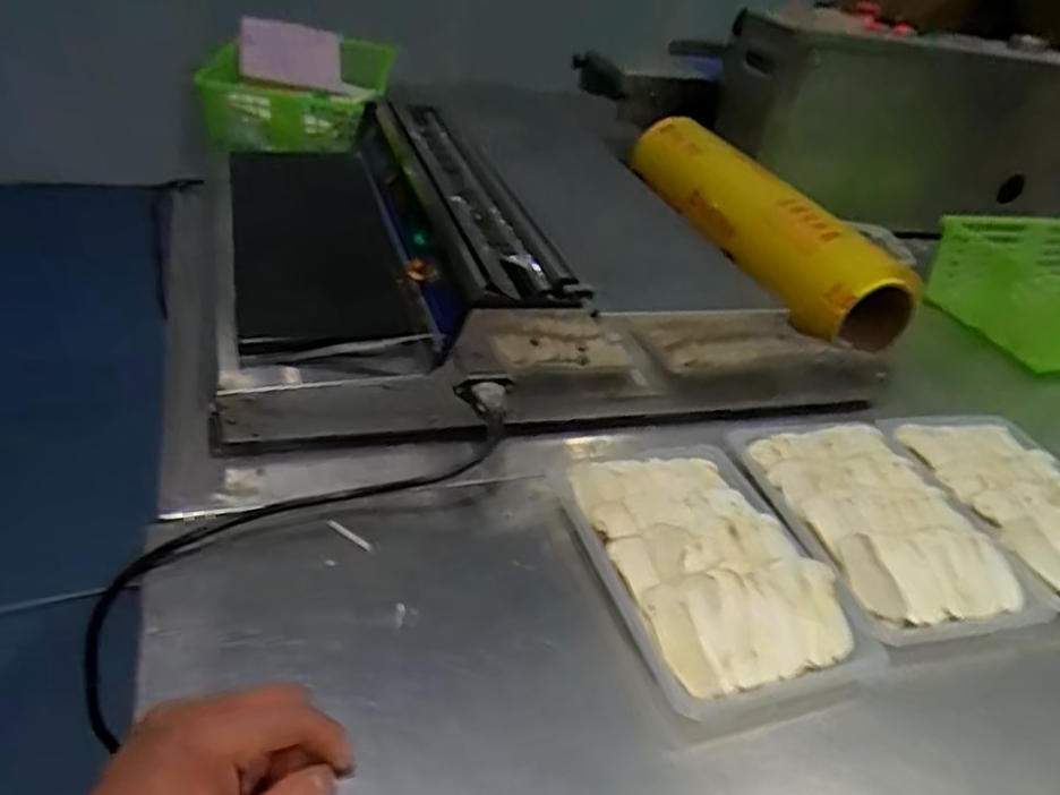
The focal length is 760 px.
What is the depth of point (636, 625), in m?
0.482
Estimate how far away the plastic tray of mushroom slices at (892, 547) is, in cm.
55.3
